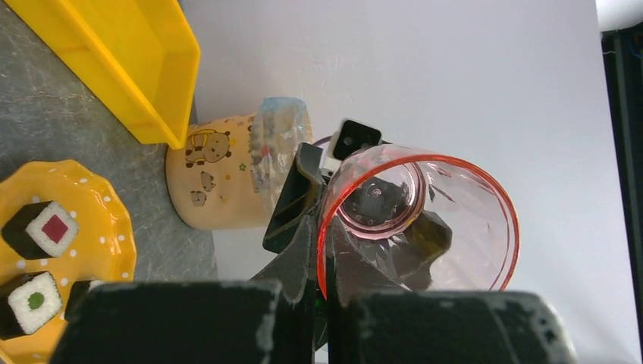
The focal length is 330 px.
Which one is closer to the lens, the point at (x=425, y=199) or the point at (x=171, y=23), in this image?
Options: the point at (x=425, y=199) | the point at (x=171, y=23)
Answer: the point at (x=425, y=199)
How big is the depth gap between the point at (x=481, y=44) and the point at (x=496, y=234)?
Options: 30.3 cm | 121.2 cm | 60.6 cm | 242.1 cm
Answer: 60.6 cm
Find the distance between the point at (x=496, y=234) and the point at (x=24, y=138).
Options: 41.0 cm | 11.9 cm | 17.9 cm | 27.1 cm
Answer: 41.0 cm
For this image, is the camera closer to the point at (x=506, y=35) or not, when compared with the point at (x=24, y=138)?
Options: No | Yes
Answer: No
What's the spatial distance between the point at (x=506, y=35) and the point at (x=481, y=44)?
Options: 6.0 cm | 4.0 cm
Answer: 6.0 cm
